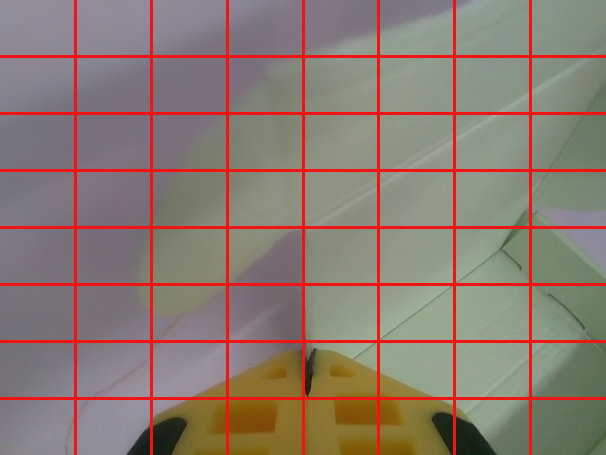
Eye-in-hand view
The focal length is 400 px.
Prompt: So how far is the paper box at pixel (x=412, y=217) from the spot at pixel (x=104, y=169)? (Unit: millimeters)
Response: 181

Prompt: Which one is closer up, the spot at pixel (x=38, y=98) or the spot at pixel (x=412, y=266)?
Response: spot at pixel (x=412, y=266)

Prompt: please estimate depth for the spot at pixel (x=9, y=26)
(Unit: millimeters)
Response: 246

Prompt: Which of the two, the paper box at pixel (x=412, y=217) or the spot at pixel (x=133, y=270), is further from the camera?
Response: spot at pixel (x=133, y=270)

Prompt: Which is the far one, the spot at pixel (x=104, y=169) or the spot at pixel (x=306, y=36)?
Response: spot at pixel (x=306, y=36)

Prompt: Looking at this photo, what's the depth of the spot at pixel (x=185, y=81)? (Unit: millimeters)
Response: 252

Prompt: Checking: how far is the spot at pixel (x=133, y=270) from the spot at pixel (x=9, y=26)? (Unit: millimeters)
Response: 181

